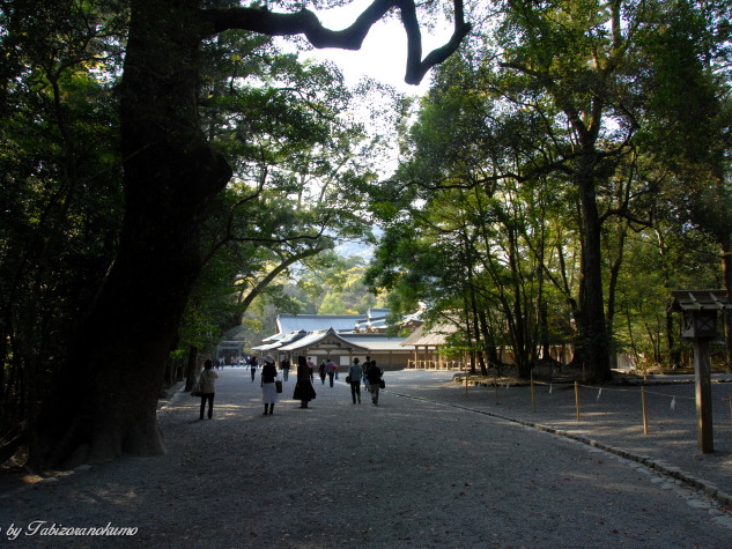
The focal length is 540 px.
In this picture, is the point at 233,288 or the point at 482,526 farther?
the point at 233,288

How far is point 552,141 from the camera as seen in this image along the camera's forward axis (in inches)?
688

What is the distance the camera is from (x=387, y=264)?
2067cm

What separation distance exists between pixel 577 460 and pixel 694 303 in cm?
288

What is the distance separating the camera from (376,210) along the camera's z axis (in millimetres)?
16795

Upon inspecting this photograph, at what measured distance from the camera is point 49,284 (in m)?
9.11

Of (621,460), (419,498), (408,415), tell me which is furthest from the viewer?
(408,415)

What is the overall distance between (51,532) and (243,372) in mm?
45894

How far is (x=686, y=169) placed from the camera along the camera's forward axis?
49.1 feet

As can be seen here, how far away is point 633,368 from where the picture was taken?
116ft

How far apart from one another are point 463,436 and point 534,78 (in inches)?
396

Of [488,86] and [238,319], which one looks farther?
[238,319]

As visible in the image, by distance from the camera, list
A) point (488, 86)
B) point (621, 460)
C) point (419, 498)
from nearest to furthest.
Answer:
point (419, 498) → point (621, 460) → point (488, 86)

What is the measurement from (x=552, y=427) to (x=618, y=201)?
10.8 m

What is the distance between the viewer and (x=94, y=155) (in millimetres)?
8571

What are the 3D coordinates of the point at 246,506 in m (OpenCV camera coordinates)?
(-1.18, 2.29, 5.25)

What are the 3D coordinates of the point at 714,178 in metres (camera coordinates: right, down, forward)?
(10.30, -2.84, 16.13)

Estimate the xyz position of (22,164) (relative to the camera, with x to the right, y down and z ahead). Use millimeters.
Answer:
(-5172, -1653, 7926)

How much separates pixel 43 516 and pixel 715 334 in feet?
28.5

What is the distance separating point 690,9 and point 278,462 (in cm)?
1039

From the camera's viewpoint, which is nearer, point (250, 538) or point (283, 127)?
point (250, 538)

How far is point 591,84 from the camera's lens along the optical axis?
13.1 m

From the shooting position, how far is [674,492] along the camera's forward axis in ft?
19.4
